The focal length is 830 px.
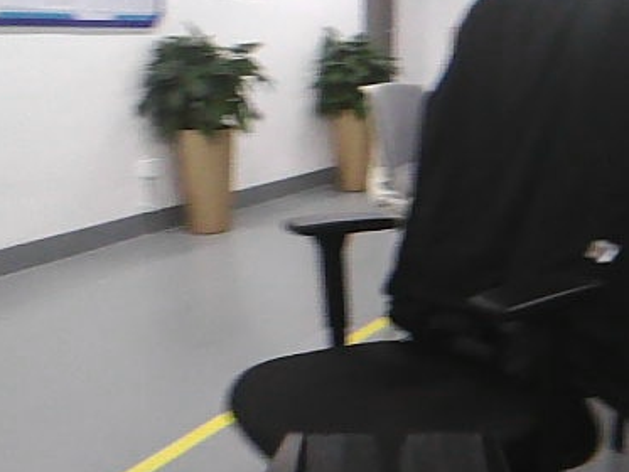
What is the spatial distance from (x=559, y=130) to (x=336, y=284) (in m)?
0.51

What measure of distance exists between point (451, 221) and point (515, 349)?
400 mm

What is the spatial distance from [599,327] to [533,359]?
5.01 inches

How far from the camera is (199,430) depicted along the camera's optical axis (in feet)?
7.51

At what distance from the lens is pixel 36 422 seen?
2397 mm

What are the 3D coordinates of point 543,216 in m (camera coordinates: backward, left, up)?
(-1.445, -0.408, 0.034)

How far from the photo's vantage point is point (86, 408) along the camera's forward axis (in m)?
2.46

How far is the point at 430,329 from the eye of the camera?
156.2 cm

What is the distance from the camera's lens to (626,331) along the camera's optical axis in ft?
4.19

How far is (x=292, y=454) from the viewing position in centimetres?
10.4

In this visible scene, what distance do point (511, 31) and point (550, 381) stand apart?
702 millimetres

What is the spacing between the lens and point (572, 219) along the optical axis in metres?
1.40

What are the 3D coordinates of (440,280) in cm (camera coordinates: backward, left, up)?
(-162.4, -25.2, -8.9)

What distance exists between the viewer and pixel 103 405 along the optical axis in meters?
2.48

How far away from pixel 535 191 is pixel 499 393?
1.237 feet

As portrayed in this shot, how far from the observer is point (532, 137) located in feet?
4.84

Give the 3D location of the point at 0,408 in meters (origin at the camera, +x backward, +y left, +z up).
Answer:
(-2.483, 0.905, -0.503)
